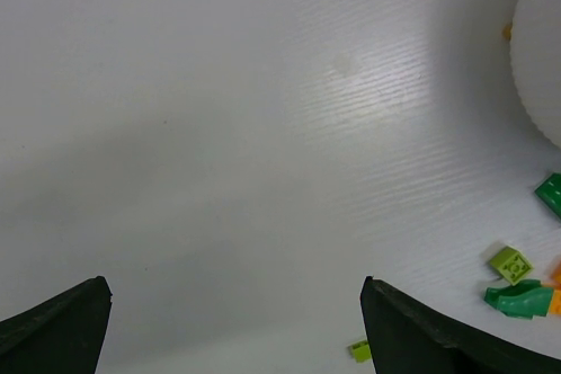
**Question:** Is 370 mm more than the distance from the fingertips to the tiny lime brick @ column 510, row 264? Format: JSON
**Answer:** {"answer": true}

